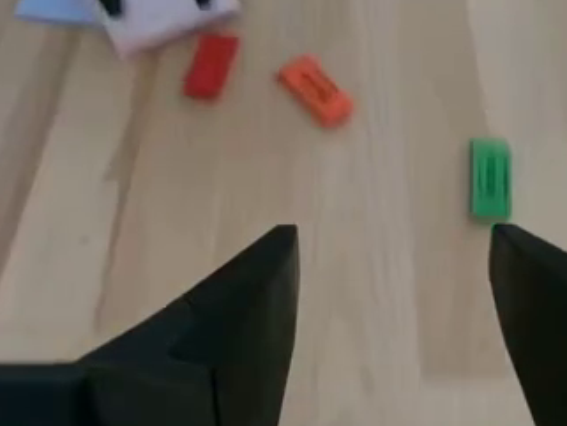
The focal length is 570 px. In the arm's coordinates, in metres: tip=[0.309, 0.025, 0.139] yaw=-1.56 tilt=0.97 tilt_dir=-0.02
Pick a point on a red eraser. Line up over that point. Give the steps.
Red eraser: pixel (207, 73)
Where the gripper would land: (349, 404)
Offset right in the picture ≈ -0.079 m
Offset up in the picture ≈ 0.170 m
Picture right, in the arm's axes = (cos(yaw), sin(yaw)) = (cos(-1.56), sin(-1.56)) = (0.011, -1.000)
Picture up, in the arm's axes = (-sin(yaw), cos(yaw)) = (1.000, 0.011)
Move = offset right · picture right + offset up · picture up = -0.079 · (0.011, -1.000) + 0.170 · (1.000, 0.011) = (0.169, 0.081) m
Target = tip + move = (0.309, 0.025) + (0.169, 0.081) = (0.478, 0.106) m
Distance to move = √(0.169² + 0.081²) = 0.187 m
Lined up before the move (within 0.02 m)? 0.187 ≥ 0.02, so no
